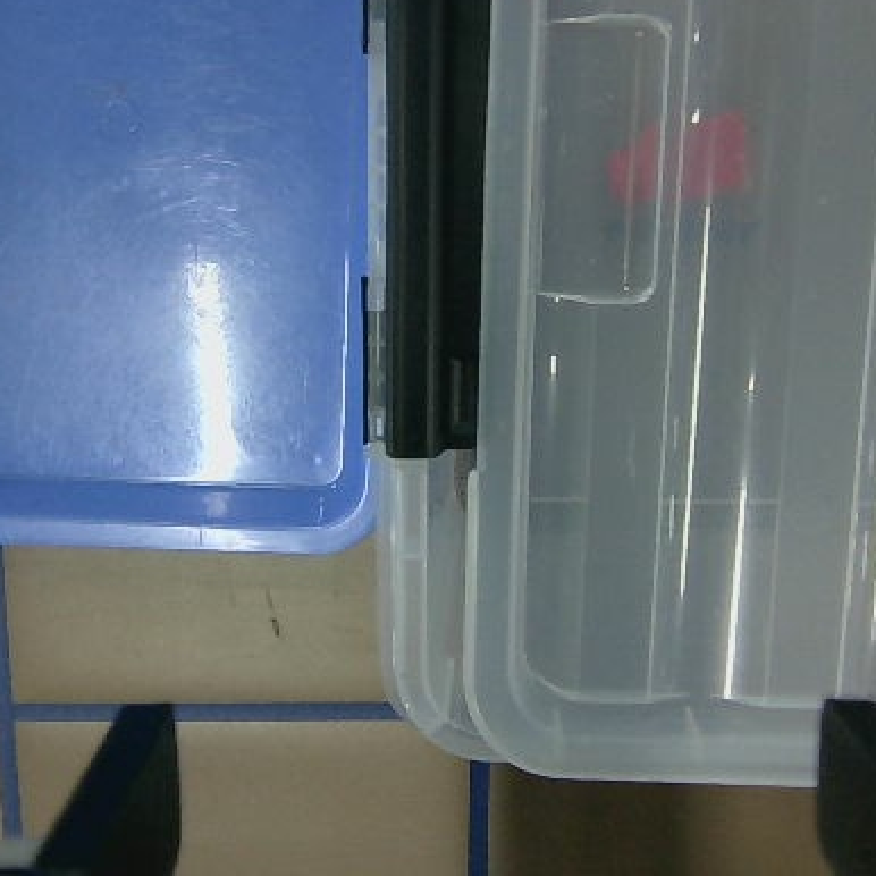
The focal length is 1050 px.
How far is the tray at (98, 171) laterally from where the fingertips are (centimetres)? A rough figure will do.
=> Maybe 16 centimetres to the left.
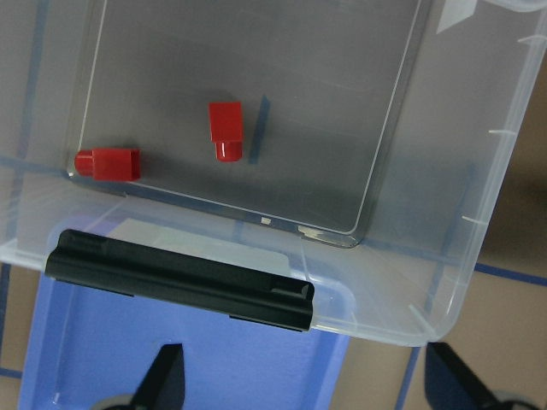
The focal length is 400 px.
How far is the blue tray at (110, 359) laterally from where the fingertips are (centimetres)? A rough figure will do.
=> Maybe 20 centimetres to the left.
